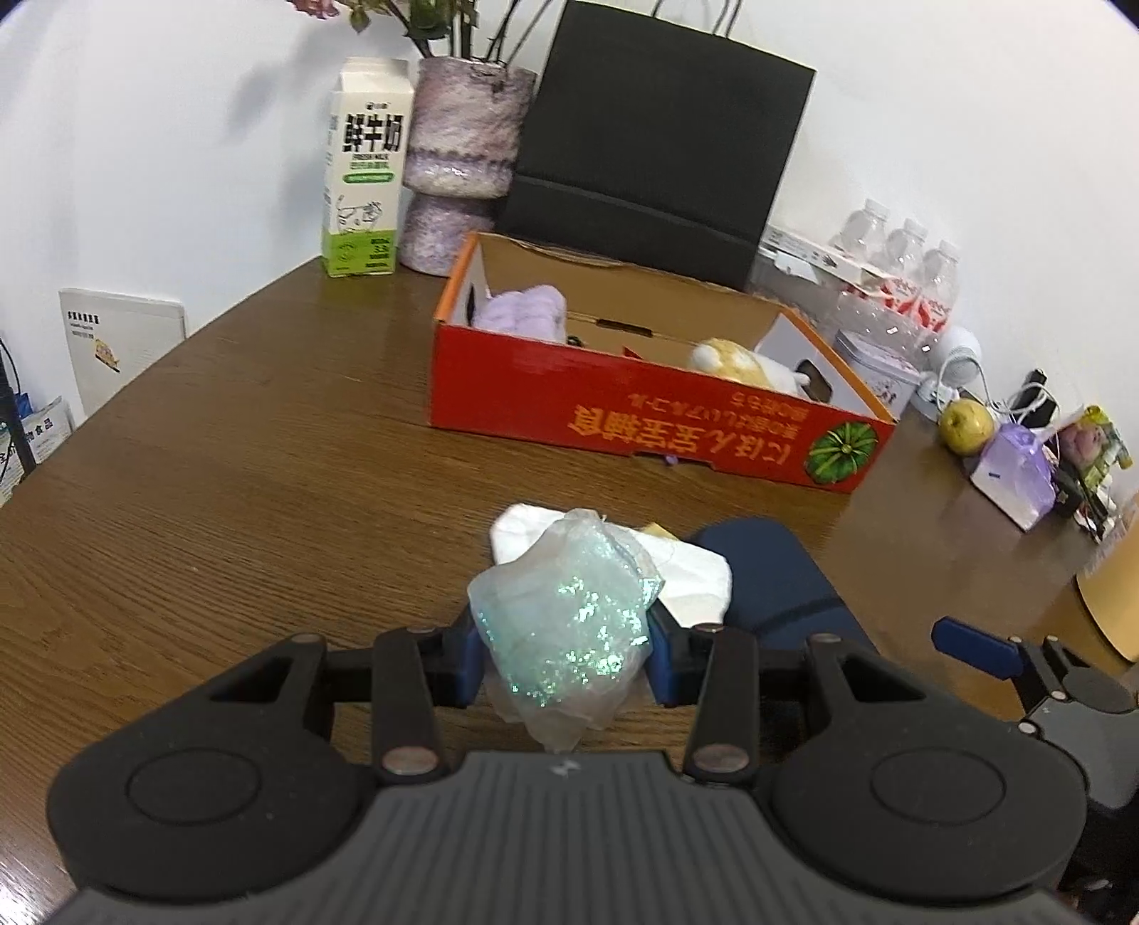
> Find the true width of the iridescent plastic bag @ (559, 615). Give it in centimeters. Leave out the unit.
5.3
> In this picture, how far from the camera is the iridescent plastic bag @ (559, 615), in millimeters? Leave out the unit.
123
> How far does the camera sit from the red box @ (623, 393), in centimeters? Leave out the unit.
30.8
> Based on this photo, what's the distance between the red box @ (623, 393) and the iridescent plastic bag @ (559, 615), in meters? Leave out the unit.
0.205
